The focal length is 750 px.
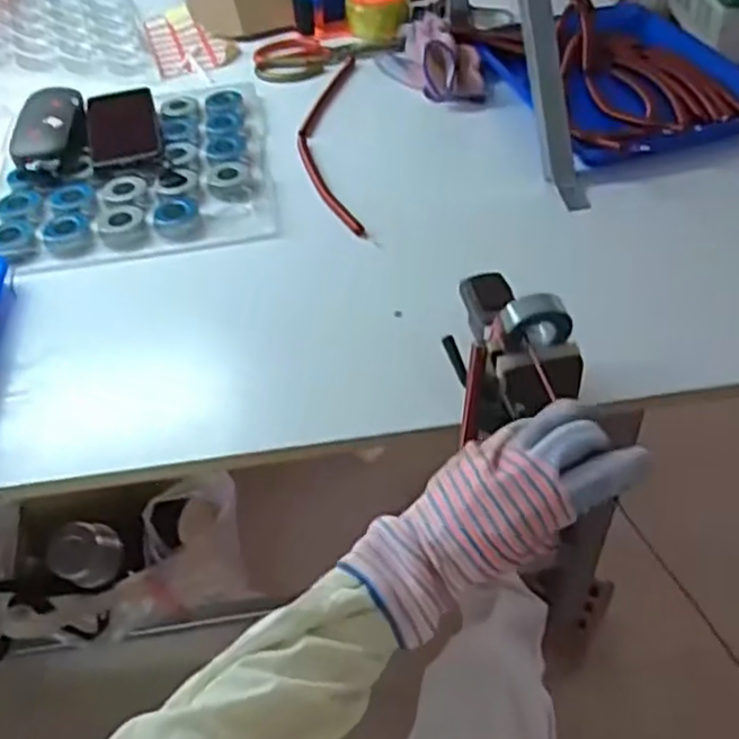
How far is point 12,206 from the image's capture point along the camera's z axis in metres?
0.77

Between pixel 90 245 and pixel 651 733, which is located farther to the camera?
pixel 651 733

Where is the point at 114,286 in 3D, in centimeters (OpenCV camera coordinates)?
(-24.5, -8.0, 72.3)

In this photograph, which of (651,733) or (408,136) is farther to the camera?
(651,733)

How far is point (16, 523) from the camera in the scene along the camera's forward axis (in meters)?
1.00

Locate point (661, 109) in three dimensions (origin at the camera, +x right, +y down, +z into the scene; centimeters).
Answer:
(31.9, -28.3, 82.1)

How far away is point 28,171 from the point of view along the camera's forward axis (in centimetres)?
79.2

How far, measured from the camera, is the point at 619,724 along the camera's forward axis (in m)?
1.14

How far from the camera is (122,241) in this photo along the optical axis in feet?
2.40

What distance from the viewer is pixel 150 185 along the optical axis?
778 millimetres

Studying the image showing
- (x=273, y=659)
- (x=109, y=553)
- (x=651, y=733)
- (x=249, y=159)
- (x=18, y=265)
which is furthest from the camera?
(x=651, y=733)

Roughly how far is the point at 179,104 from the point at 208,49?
6.77 inches

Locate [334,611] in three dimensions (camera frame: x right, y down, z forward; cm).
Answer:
(-1.8, 12.0, 37.3)

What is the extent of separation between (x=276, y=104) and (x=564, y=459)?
662 millimetres

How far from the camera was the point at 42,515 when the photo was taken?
1017 millimetres

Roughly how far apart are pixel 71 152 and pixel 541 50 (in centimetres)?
49.1

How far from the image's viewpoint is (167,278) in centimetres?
73.7

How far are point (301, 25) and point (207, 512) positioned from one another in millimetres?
679

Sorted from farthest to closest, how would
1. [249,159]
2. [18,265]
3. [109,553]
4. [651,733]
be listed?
[651,733] > [109,553] > [249,159] > [18,265]

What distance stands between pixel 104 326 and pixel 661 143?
0.58 metres

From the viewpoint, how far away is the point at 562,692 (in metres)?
1.18

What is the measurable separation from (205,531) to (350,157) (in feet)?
1.76
